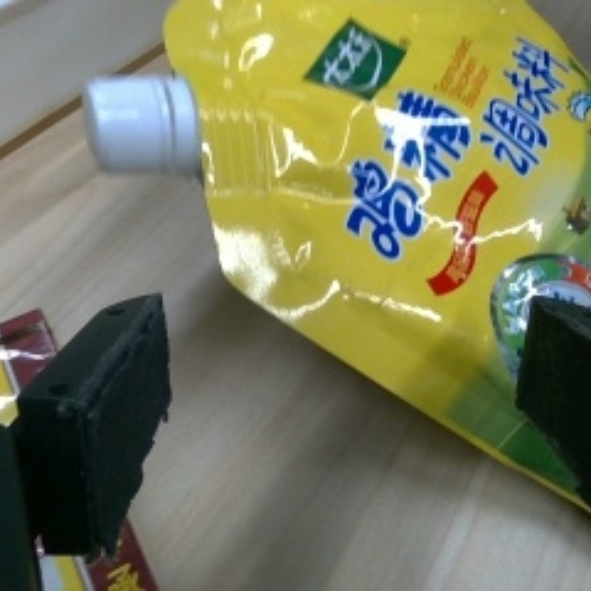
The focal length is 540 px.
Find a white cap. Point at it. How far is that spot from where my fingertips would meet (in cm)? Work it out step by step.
Where the fingertips would meet: pixel (343, 331), depth: about 11.4 cm
White cap: pixel (139, 107), depth: about 11.1 cm
Forward = object depth - fingertip depth = 11.1 - 11.4 = -0.3 cm
Right of the fingertips: about -4.3 cm
Down from the fingertips: about -4.7 cm
Distance = sqrt(forward^2 + right^2 + down^2) = sqrt((-0.3)^2 + (-4.3)^2 + (-4.7)^2) = 6.4 cm
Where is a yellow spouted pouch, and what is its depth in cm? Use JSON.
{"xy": [437, 183], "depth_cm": 13.5}
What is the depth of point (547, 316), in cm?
8.5
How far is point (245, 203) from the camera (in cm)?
11.9
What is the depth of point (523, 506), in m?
0.146
